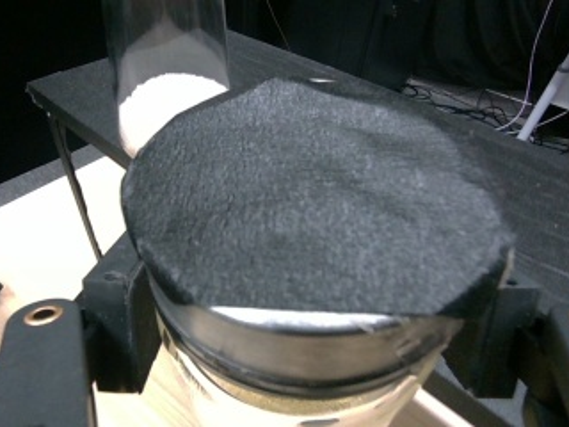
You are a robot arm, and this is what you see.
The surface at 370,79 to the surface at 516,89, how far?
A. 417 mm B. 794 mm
B. 794 mm
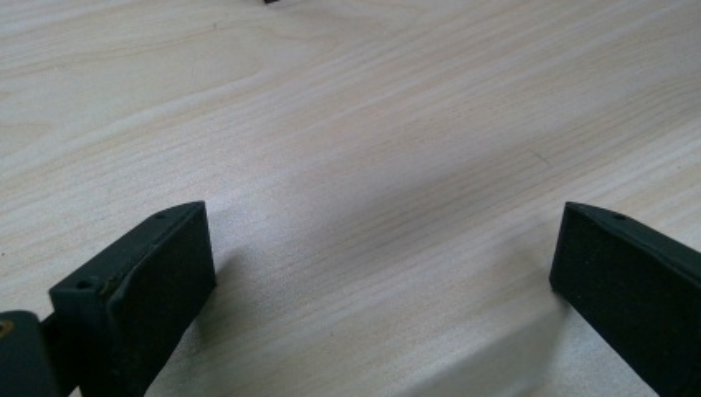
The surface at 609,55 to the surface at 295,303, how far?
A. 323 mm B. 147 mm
B. 147 mm
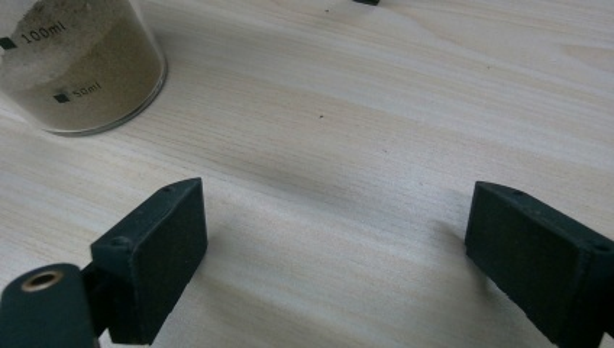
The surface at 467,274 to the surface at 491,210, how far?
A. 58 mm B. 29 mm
B. 29 mm
